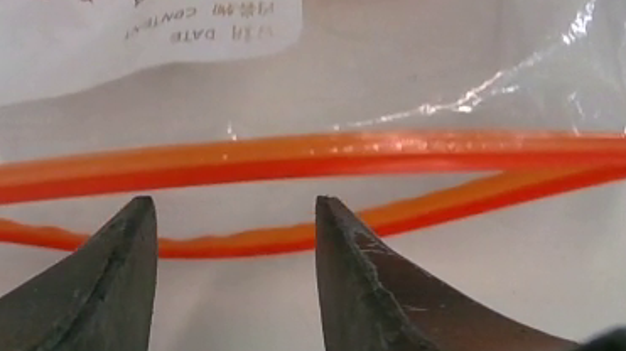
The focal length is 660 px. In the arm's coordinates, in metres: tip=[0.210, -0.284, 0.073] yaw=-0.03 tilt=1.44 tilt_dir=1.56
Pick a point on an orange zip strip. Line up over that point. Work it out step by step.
Orange zip strip: at (257, 159)
Spot straight below the gripper: (270, 301)
Error right in the picture ≈ 0.006 m
Error up in the picture ≈ 0.015 m
Picture right, in the arm's axes = (cos(yaw), sin(yaw)) = (cos(-0.03), sin(-0.03)) = (1.000, -0.030)
Picture up, in the arm's axes = (-sin(yaw), cos(yaw)) = (0.030, 1.000)
Move = error right × picture right + error up × picture up = 0.006 × (1.000, -0.030) + 0.015 × (0.030, 1.000) = (0.006, 0.015) m
Target = tip + move = (0.210, -0.284) + (0.006, 0.015) = (0.216, -0.269) m
Length of the move = √(0.006² + 0.015²) = 0.016 m
Already lined up (within 0.02 m)? 0.016 < 0.02, so yes
